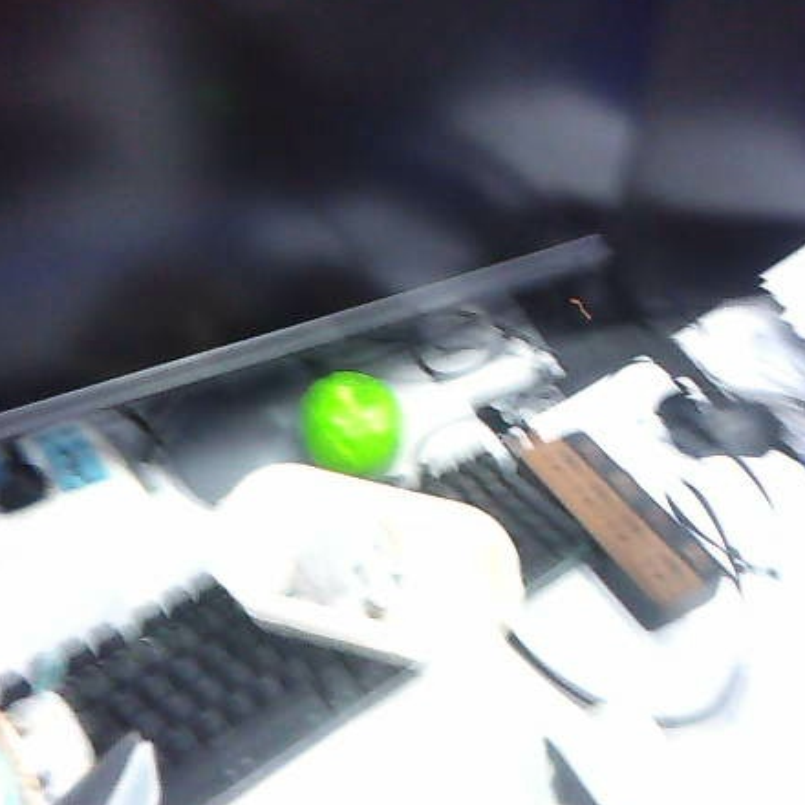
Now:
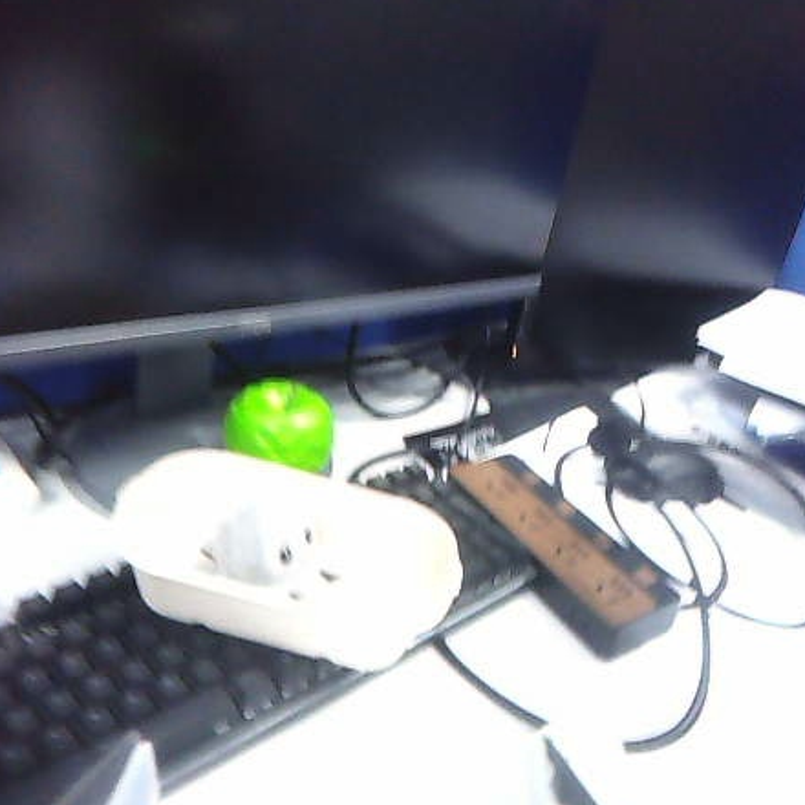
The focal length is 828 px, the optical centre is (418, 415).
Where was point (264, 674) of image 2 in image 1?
[344, 667]
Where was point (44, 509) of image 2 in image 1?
[150, 498]
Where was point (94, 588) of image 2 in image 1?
[203, 596]
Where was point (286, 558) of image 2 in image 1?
[358, 570]
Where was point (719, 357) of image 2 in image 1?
[781, 308]
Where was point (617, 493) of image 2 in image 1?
[676, 451]
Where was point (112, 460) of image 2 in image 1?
[204, 447]
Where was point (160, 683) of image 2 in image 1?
[259, 682]
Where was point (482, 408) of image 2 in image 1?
[546, 368]
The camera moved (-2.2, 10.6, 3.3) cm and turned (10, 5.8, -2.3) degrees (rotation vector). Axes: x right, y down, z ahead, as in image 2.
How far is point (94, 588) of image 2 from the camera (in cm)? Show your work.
Match in image 1: (203, 596)
Lens distortion: small
With the camera's turn undone = (203, 596) rotated by (-10, -5.8, 2.3) degrees = (85, 753)
Parallax in y = 753 − 588 = 165 px
Pixels from centre = 753 − 415 = 338 px
Depth = (focal length × move down − pixels from centre × move ahead) / parallax = (828 × 10.6 − 338 × 3.3) / 165 = (8776.8 − 1115.4) / 165 = 7661.4 / 165 = 46.4 cm
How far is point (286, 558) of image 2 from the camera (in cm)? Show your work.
Match in image 1: (358, 570)
Lens distortion: small
With the camera's turn undone = (358, 570) rotated by (-10, -5.8, 2.3) degrees = (258, 725)
Parallax in y = 725 − 558 = 167 px
Pixels from centre = 725 − 415 = 310 px
Depth = (focal length × move down − pixels from centre × move ahead) / parallax = (828 × 10.6 − 310 × 3.3) / 167 = (8776.8 − 1023) / 167 = 7753.8 / 167 = 46.4 cm
